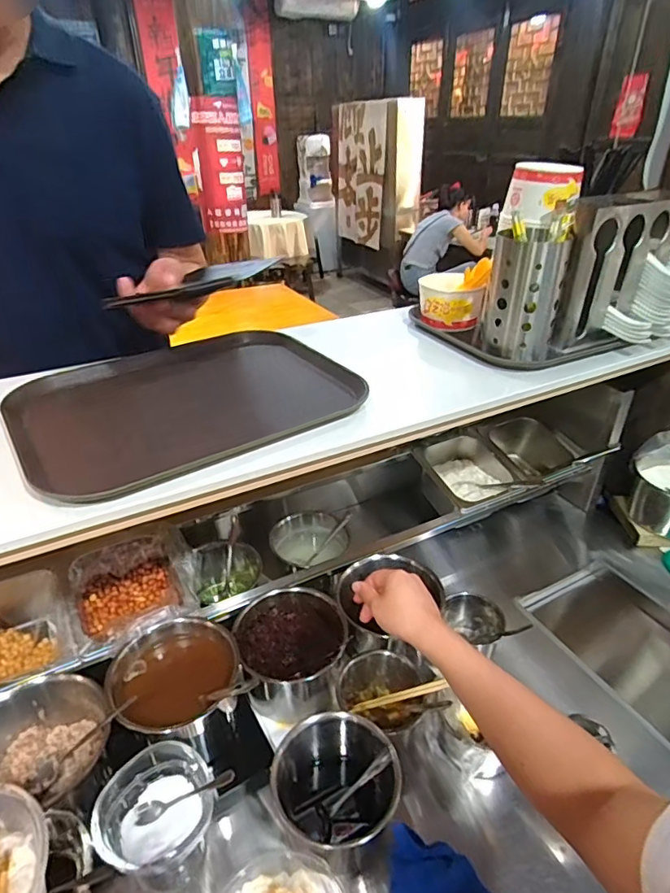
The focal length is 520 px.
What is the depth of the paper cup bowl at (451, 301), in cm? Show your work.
Edges: (418, 301), (482, 301)
Physical size ≈ 11.1 cm
Size in the image = 482 - 418 = 64 px
Distance = focal length × physical size / size in the image = 520 × 11.1 / 64 = 90.2 cm
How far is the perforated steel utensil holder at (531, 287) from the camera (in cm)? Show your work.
Edges: (536, 229), (507, 360)
Physical size ≈ 19.8 cm
Size in the image = √((536 - 507)² + (360 - 229)²) = 134 px
Distance = focal length × physical size / size in the image = 520 × 19.8 / 134 = 76.8 cm
